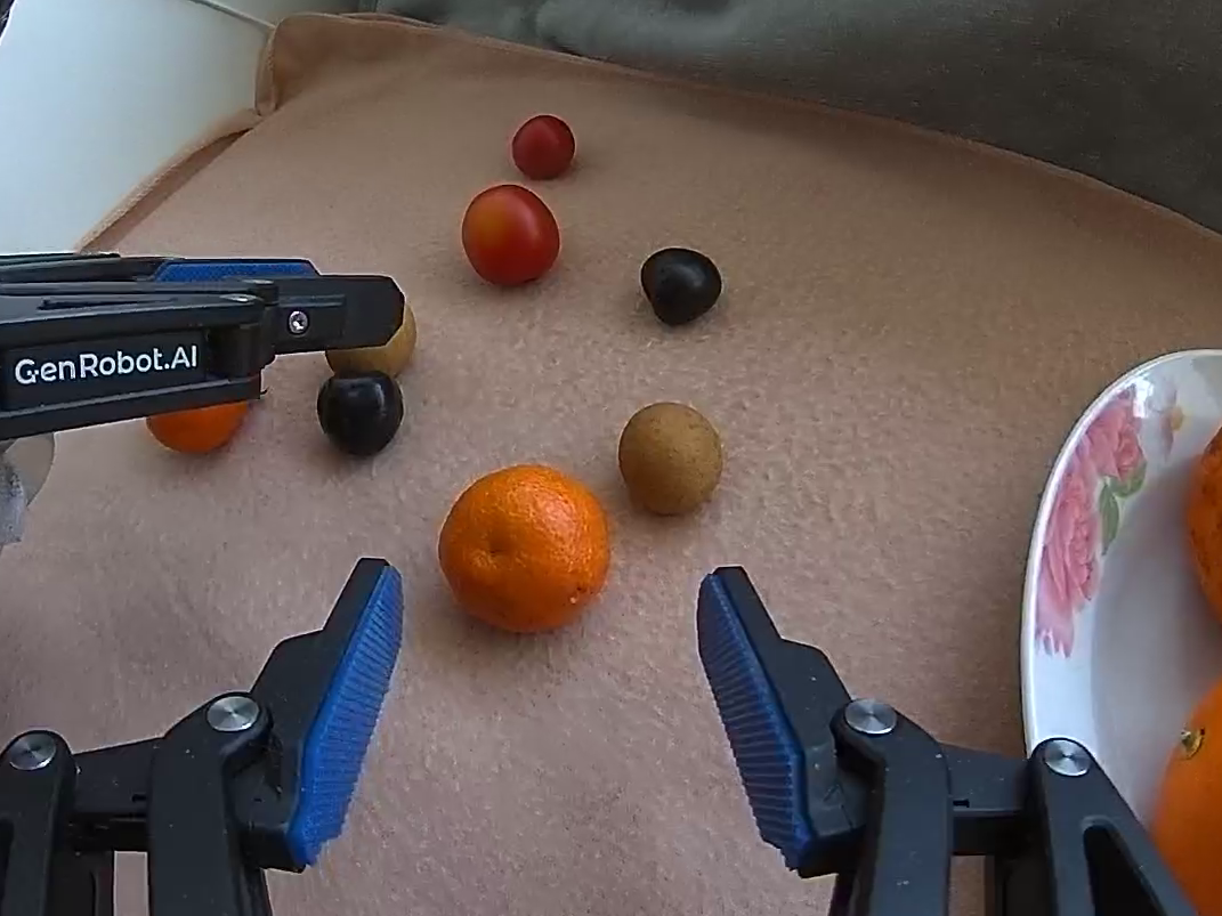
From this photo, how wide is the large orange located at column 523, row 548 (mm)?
36 millimetres

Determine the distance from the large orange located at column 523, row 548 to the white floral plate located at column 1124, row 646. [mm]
140 millimetres

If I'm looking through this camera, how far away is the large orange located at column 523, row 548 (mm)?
140 millimetres

